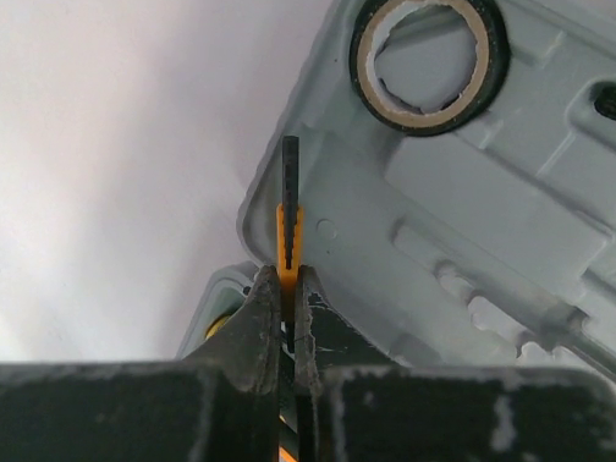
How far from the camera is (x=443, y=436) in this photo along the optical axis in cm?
3.1

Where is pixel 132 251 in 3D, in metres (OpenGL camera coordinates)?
(-0.096, -0.011, -0.257)

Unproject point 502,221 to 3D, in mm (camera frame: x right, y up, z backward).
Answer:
(56, 3, -137)

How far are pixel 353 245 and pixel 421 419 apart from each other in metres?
0.146

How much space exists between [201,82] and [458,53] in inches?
4.32

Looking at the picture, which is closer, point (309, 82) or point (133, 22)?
point (309, 82)

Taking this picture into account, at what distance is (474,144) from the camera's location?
135mm

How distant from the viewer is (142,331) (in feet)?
0.902

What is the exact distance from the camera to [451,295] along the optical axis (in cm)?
16.3

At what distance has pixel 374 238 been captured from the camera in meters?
0.173

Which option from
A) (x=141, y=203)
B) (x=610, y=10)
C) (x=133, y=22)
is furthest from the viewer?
(x=141, y=203)

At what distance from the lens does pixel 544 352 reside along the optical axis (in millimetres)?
141

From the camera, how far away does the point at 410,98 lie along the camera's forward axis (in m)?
0.143

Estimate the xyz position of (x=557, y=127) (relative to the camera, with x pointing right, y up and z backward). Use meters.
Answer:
(0.067, 0.028, -0.128)

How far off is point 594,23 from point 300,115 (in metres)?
0.083

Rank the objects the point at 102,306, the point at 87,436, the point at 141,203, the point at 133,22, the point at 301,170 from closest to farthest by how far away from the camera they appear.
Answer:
the point at 87,436, the point at 301,170, the point at 133,22, the point at 141,203, the point at 102,306

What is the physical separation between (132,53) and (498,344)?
7.61 inches

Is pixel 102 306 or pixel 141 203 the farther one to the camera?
pixel 102 306

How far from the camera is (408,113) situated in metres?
0.142

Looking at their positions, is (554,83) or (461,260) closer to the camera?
(554,83)

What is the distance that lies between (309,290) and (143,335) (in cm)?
18.9

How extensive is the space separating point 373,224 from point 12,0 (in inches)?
9.05

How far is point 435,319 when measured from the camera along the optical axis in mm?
169
